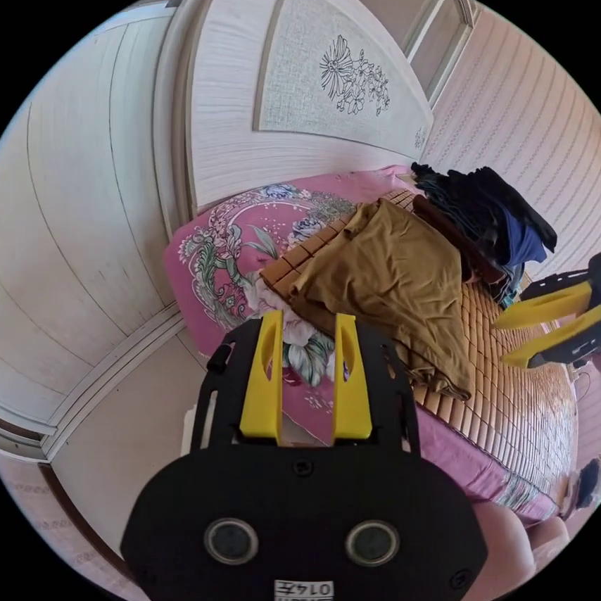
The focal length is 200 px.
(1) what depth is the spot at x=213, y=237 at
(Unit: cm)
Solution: ~31.4 centimetres.
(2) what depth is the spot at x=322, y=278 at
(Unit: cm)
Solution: ~24.4 centimetres.
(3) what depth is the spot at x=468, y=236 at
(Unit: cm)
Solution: ~39.6 centimetres.
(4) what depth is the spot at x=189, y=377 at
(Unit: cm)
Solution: ~73.4 centimetres.
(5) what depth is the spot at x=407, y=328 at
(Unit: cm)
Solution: ~21.9 centimetres.
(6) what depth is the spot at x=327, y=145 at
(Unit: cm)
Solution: ~48.8 centimetres.
